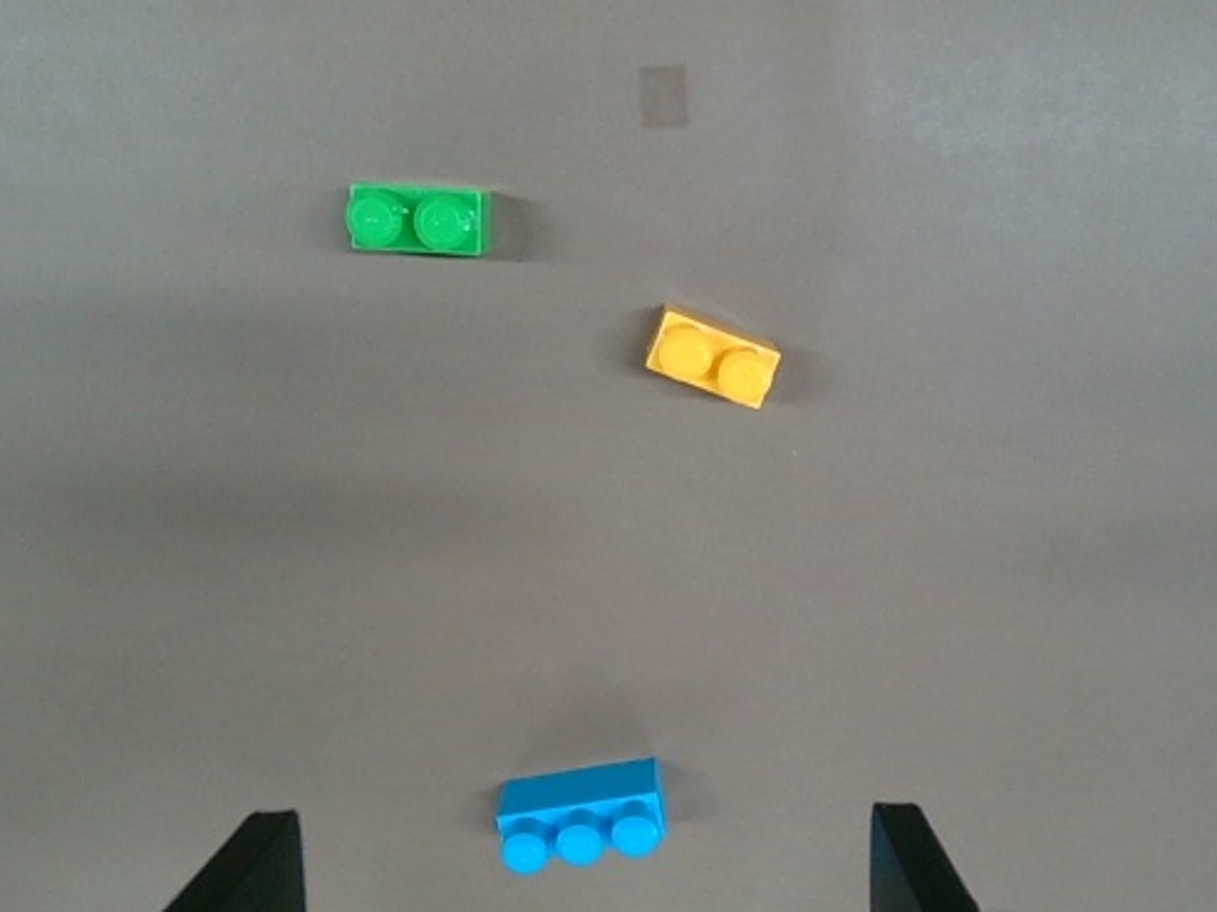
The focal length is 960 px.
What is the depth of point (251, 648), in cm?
56.0
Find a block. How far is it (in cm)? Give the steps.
Location: (581, 811)
Edges: (498, 831), (662, 804)
Apparent size = √((662 − 498)² + (831 − 804)²) = 166 px
Physical size ≈ 9.5 cm
Depth = focal length × physical size / apparent size = 960 × 9.5 / 166 = 54.9 cm
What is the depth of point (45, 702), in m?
0.565
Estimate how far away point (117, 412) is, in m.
0.522
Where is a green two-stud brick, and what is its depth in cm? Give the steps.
Location: (392, 216)
Edges: (347, 215), (488, 223)
Apparent size = √((488 − 347)² + (223 − 215)²) = 141 px
Physical size ≈ 6.6 cm
Depth = focal length × physical size / apparent size = 960 × 6.6 / 141 = 44.9 cm
